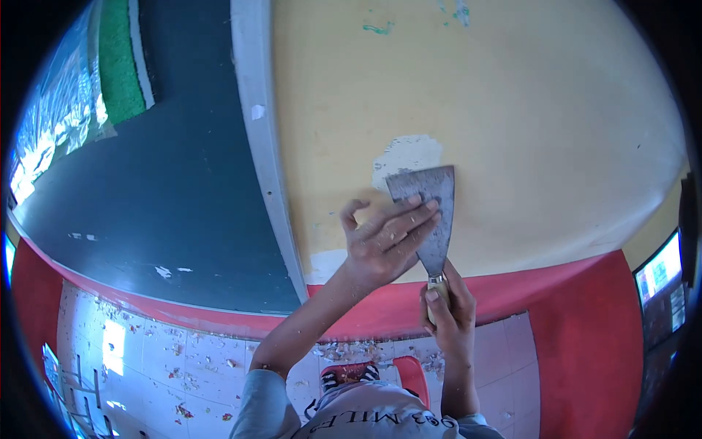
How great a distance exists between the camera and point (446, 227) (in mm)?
230

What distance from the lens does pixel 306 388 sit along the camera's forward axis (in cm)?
136.0

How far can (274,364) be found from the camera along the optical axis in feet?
0.976

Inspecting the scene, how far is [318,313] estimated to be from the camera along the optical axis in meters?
0.292

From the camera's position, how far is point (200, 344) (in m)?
1.364

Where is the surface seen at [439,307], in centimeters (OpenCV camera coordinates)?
(10.0, 8.9, 23.1)

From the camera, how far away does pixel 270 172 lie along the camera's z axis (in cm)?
19.0

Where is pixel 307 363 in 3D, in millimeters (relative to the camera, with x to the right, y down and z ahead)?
(-328, 1000, 1442)

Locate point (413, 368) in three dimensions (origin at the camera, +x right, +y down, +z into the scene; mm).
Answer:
(308, 698, 941)

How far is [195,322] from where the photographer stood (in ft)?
4.457

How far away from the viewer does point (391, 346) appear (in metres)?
1.595

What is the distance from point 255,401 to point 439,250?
30.9 centimetres

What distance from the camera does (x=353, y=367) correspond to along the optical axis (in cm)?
117.3
